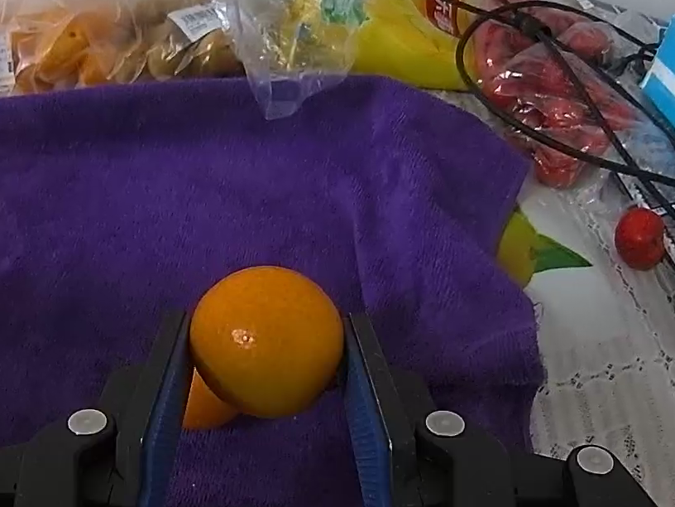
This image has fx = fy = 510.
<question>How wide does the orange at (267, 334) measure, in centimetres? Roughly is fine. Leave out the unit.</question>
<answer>3</answer>
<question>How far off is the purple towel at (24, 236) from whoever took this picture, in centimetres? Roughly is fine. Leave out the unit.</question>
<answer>22</answer>
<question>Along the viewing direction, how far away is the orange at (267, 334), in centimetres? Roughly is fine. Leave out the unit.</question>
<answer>10</answer>
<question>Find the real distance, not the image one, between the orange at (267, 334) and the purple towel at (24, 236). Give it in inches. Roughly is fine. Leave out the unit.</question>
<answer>7</answer>
